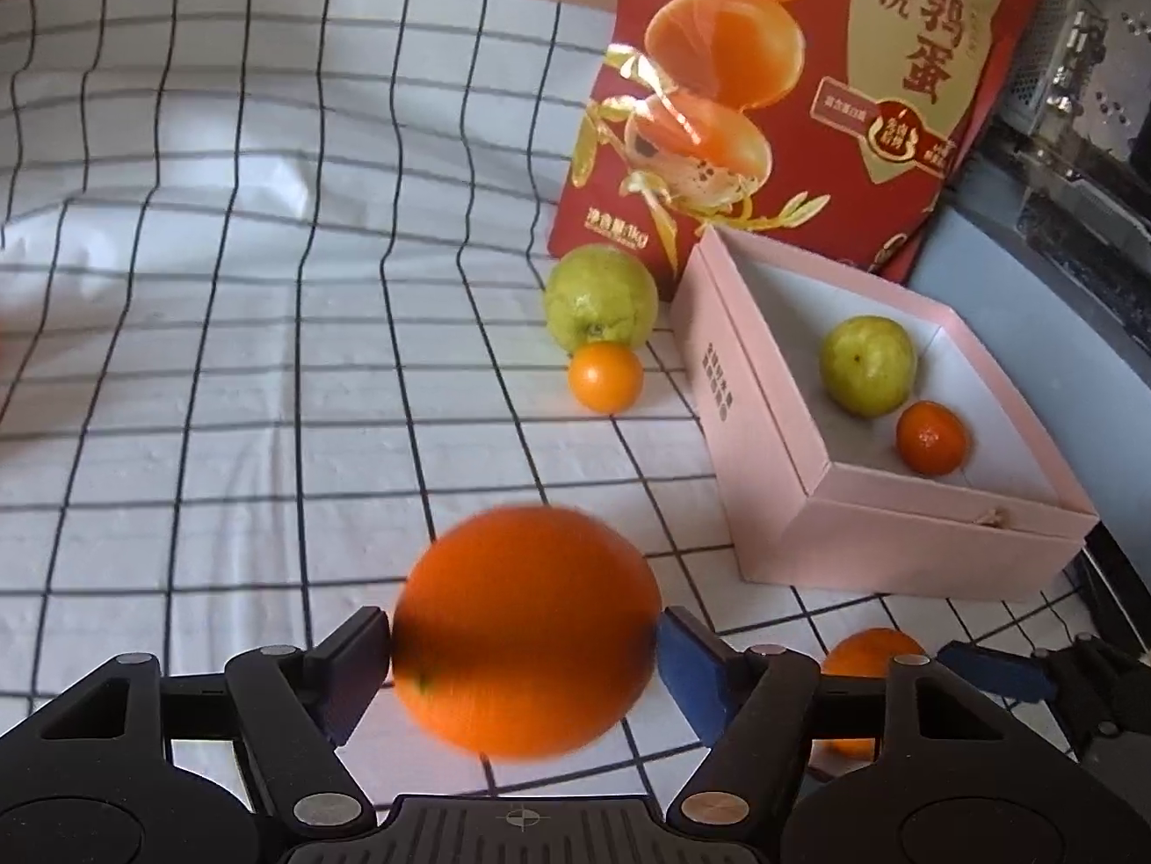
**How wide is the green fruit near 598,294, for grasping purposes (inches)? Roughly is fine.**
2 inches, roughly.

**please estimate depth for the pink box near 823,504
(in inches) Roughly is fine.**
It's about 8 inches away.

**Need depth of the green fruit near 598,294 from the camera. (in inches) Roughly is fine.**
I'd say 12 inches.

